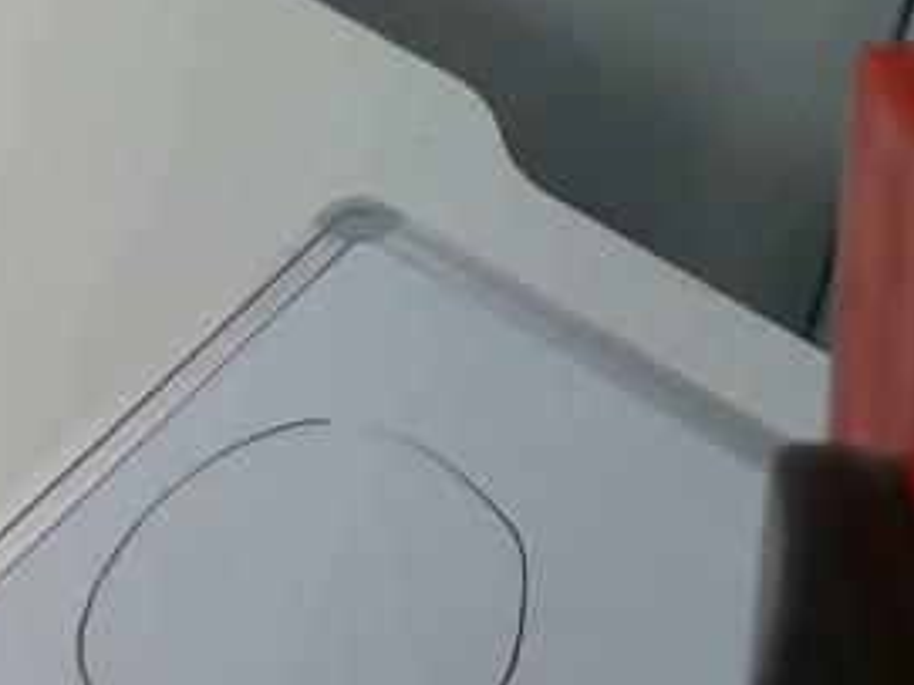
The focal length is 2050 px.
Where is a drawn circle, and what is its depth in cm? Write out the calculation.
Pixel: (318, 595)
Edge pixels: (89, 593), (527, 593)
Apparent span = 527 - 89 = 438 px
Physical span: about 13.4 cm
Distance from the camera = focal length * physical span / apparent span = 2050 * 13.4 / 438 = 62.7 cm
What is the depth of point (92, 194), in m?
0.758
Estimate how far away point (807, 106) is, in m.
0.783
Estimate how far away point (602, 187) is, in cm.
88.3
